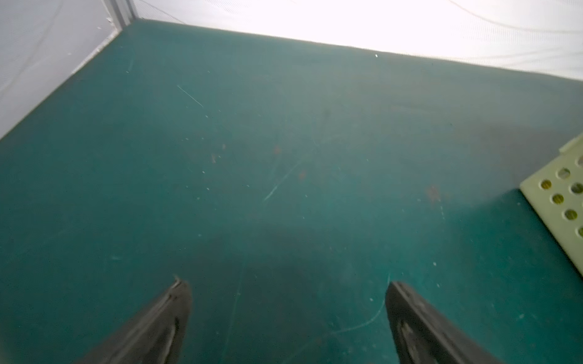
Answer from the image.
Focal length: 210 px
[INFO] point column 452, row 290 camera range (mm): 153
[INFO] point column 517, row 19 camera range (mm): 337
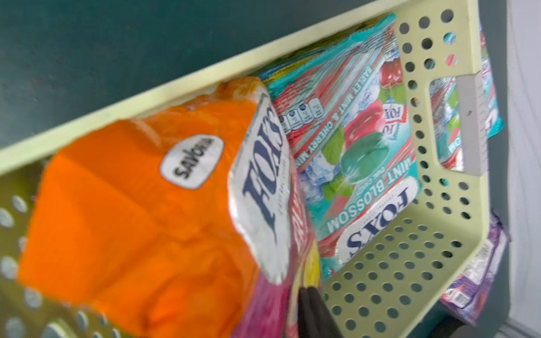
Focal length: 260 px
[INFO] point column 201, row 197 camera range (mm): 67
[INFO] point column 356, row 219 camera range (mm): 259
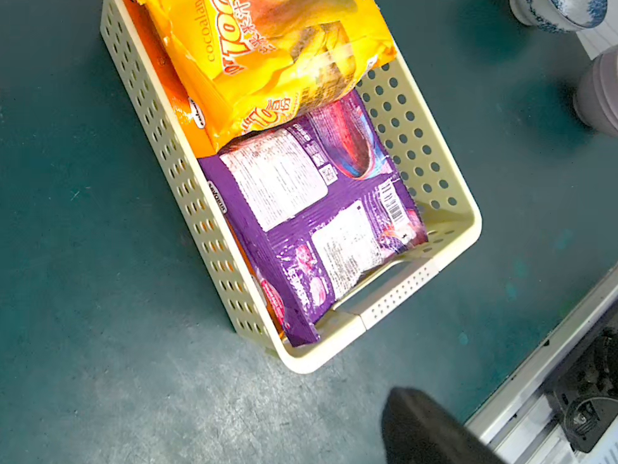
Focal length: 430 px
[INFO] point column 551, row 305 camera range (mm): 554
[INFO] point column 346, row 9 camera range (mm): 287
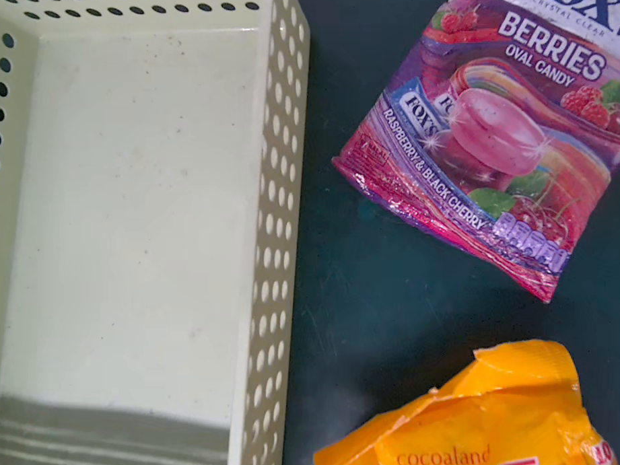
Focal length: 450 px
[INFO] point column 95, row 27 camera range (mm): 312
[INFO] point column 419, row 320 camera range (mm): 251
